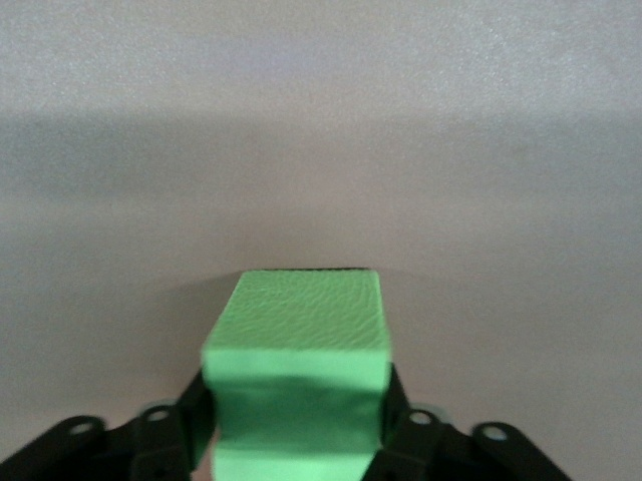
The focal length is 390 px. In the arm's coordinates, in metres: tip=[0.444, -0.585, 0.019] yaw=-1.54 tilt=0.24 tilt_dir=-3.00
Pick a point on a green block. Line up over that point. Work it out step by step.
Green block: at (298, 332)
Spot straight below the gripper: (299, 391)
Gap right in the picture: about 0.002 m
Gap up in the picture: about 0.044 m
Picture right, in the arm's axes = (cos(yaw), sin(yaw)) = (cos(-1.54), sin(-1.54)) = (0.031, -1.000)
Picture up, in the arm's axes = (-sin(yaw), cos(yaw)) = (1.000, 0.031)
Move = gap right * picture right + gap up * picture up = 0.002 * (0.031, -1.000) + 0.044 * (1.000, 0.031) = (0.044, -0.001) m
Target = tip + move = (0.444, -0.585) + (0.044, -0.001) = (0.488, -0.586) m
Distance to move = sqrt(0.044^2 + (-0.001)^2) = 0.044 m
Lined up already (within 0.02 m)? 0.044 >= 0.02, so no
